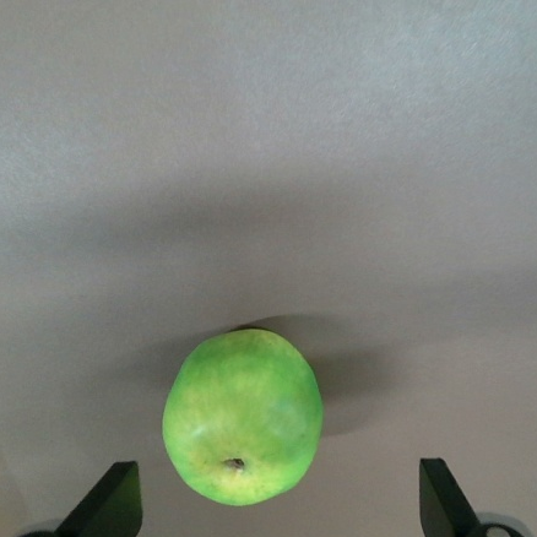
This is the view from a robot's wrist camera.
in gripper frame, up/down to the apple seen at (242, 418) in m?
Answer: up: 0.003 metres
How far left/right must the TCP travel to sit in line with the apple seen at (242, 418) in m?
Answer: left: 0.019 metres
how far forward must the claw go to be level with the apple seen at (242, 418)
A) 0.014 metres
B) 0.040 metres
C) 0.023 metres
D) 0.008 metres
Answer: B
